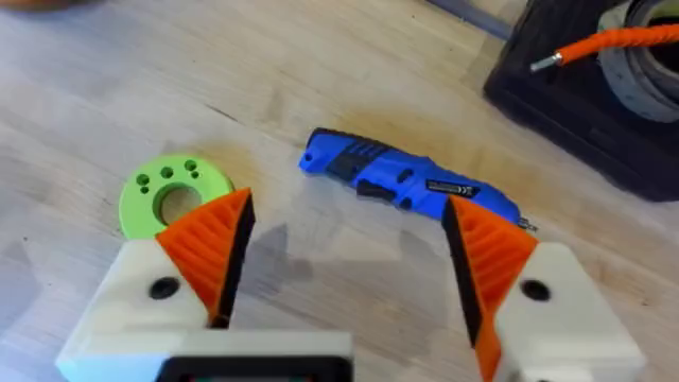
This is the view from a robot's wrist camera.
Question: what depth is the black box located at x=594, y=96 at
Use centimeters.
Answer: 36.7 centimeters

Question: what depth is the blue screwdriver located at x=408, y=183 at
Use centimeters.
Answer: 33.5 centimeters

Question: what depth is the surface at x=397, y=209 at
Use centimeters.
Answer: 37.2 centimeters

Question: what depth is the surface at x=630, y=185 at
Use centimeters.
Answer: 41.1 centimeters

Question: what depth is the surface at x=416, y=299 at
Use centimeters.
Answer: 35.5 centimeters

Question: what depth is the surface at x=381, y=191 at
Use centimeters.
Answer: 34.1 centimeters

